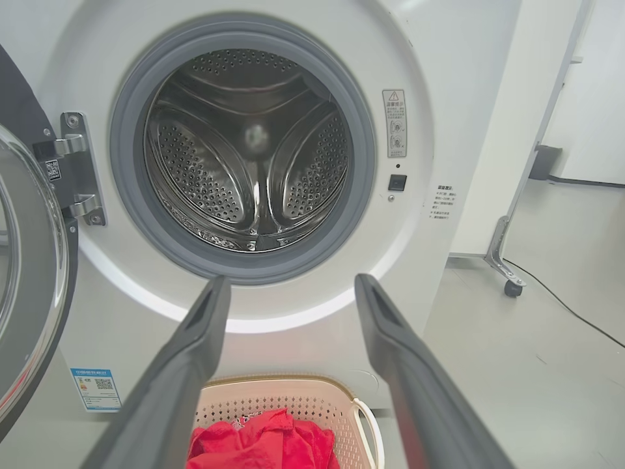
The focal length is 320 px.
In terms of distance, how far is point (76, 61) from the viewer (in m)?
0.26

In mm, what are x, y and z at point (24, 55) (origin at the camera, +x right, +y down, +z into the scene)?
(-258, -161, 250)

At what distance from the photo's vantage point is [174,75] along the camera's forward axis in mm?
304

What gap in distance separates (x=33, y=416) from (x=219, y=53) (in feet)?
1.99

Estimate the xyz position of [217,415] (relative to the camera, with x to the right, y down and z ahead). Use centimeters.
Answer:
(-13.9, 26.7, 46.2)

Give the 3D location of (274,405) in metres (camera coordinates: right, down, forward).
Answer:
(-0.057, 0.258, 0.483)

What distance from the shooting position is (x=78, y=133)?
0.969 ft

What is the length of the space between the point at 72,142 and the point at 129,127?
0.188ft

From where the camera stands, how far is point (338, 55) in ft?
0.95

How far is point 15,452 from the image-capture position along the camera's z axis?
0.41m

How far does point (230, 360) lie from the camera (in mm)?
476

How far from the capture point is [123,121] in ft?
0.97

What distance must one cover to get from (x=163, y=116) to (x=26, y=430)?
0.52 m

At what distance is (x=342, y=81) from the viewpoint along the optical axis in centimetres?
30.5

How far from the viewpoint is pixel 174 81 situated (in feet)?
1.01
